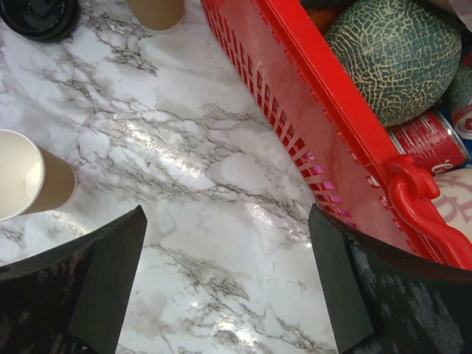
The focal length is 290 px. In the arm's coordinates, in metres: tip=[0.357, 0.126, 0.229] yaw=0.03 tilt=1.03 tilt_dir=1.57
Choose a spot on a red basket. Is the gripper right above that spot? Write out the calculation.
Red basket: pixel (335, 156)
Spot straight below the gripper: (225, 222)
Error right in the picture ≈ 0.078 m
Error up in the picture ≈ 0.044 m
Picture right, in the arm's axes = (cos(yaw), sin(yaw)) = (cos(0.03), sin(0.03)) = (1.000, 0.030)
Picture up, in the arm's axes = (-sin(yaw), cos(yaw)) = (-0.030, 1.000)
Move = error right · picture right + error up · picture up = 0.078 · (1.000, 0.030) + 0.044 · (-0.030, 1.000) = (0.077, 0.046) m
Goal = tip + move = (0.357, 0.126) + (0.077, 0.046) = (0.434, 0.172) m
Length of the move = √(0.077² + 0.046²) = 0.090 m
Lined up (within 0.02 m)? 0.090 ≥ 0.02, so no
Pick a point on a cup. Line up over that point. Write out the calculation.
Cup: pixel (159, 15)
Spot straight below the gripper: (225, 222)
Error right in the picture ≈ -0.079 m
Error up in the picture ≈ 0.245 m
Picture right, in the arm's axes = (cos(yaw), sin(yaw)) = (cos(0.03), sin(0.03)) = (1.000, 0.030)
Picture up, in the arm's axes = (-sin(yaw), cos(yaw)) = (-0.030, 1.000)
Move = error right · picture right + error up · picture up = -0.079 · (1.000, 0.030) + 0.245 · (-0.030, 1.000) = (-0.086, 0.243) m
Goal = tip + move = (0.357, 0.126) + (-0.086, 0.243) = (0.271, 0.369) m
Length of the move = √((-0.086)² + 0.243²) = 0.258 m
Lined up before moving (within 0.02 m)? 0.258 ≥ 0.02, so no
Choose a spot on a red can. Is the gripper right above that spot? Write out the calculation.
Red can: pixel (428, 138)
Spot straight below the gripper: (225, 222)
Error right in the picture ≈ 0.195 m
Error up in the picture ≈ 0.076 m
Picture right, in the arm's axes = (cos(yaw), sin(yaw)) = (cos(0.03), sin(0.03)) = (1.000, 0.030)
Picture up, in the arm's axes = (-sin(yaw), cos(yaw)) = (-0.030, 1.000)
Move = error right · picture right + error up · picture up = 0.195 · (1.000, 0.030) + 0.076 · (-0.030, 1.000) = (0.193, 0.082) m
Goal = tip + move = (0.357, 0.126) + (0.193, 0.082) = (0.550, 0.208) m
Length of the move = √(0.193² + 0.082²) = 0.210 m
Lined up (within 0.02 m)? 0.210 ≥ 0.02, so no
